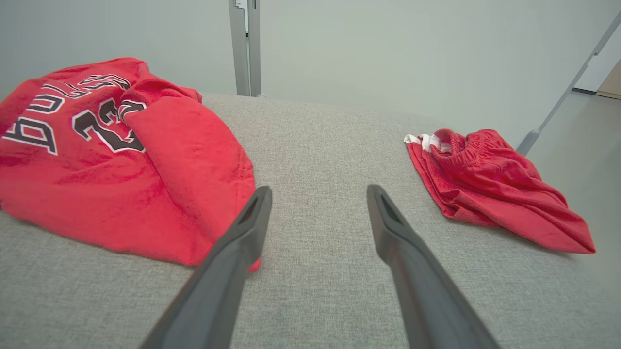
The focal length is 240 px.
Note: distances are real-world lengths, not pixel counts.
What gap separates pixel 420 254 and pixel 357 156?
0.229 metres

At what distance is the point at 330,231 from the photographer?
0.204 m

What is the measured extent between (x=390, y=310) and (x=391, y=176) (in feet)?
0.487

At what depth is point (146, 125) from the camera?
0.726 ft

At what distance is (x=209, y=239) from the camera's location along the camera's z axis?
0.166m

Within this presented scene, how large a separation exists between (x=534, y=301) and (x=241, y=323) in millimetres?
225

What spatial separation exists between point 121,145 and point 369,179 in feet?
0.852

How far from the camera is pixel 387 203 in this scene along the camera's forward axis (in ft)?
0.305

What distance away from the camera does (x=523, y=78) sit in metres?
0.701

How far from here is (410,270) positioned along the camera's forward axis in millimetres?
69

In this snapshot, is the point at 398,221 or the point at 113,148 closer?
the point at 398,221

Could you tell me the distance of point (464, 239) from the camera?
21.7 cm

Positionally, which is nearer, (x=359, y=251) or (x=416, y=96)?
(x=359, y=251)

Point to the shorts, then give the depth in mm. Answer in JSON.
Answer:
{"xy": [490, 179], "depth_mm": 245}

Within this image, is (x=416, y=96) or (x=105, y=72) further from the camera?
(x=416, y=96)

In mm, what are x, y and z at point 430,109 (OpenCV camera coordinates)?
(392, -207, 771)

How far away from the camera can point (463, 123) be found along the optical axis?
0.799m

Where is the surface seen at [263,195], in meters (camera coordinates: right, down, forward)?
(-0.019, 0.010, 0.101)
